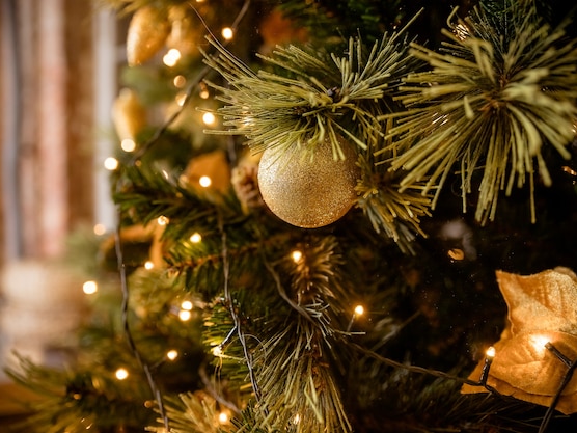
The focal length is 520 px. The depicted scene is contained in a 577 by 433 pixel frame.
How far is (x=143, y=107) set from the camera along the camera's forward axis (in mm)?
879

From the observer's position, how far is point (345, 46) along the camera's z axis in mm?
382

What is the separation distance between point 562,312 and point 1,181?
52.1 inches

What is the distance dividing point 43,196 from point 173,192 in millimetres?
872

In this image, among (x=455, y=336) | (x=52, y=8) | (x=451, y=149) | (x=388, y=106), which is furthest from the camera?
(x=52, y=8)

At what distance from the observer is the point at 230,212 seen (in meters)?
0.47

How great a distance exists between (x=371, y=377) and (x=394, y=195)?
196 millimetres

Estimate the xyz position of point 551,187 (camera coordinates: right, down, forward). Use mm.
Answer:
(223, -25, 435)

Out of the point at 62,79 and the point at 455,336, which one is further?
the point at 62,79

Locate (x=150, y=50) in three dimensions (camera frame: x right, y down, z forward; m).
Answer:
(-0.14, -0.17, 0.53)

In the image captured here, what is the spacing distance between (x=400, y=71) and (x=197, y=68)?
408mm

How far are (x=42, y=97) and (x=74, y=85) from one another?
0.07 m

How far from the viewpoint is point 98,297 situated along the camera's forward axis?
80 centimetres

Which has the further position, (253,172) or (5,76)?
(5,76)

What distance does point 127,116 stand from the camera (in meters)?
0.80

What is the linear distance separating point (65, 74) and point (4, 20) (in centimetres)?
22

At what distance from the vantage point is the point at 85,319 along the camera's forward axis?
1.09 m

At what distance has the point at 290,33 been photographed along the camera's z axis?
1.81 feet

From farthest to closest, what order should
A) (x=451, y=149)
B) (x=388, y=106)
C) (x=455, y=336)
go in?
(x=455, y=336) → (x=388, y=106) → (x=451, y=149)

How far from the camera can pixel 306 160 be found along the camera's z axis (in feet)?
1.04

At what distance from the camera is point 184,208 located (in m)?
0.46

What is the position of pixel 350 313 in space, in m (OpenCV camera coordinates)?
(0.05, 0.08, 0.42)

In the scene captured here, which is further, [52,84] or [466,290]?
[52,84]
